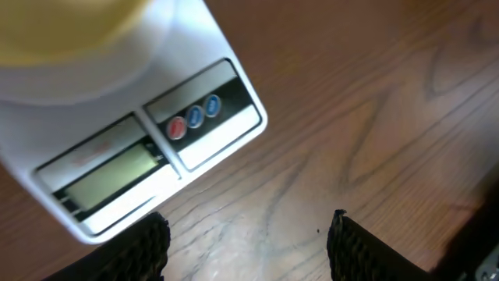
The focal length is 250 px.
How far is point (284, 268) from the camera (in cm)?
22.1
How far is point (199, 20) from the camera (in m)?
0.17
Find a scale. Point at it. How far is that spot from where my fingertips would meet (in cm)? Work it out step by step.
Where the fingertips would meet: pixel (248, 230), depth ≈ 9.5 cm
Scale: pixel (204, 49), depth ≈ 17.3 cm
Ahead = object depth - fingertip depth = 17.3 - 9.5 = 7.8 cm
Right of the fingertips ≈ -3.1 cm
Down from the fingertips ≈ -9.6 cm
Straight-line distance = √(ahead² + right² + down²) = √(7.8² + (-3.1)² + (-9.6)²) = 12.8 cm
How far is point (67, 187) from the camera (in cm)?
15.2
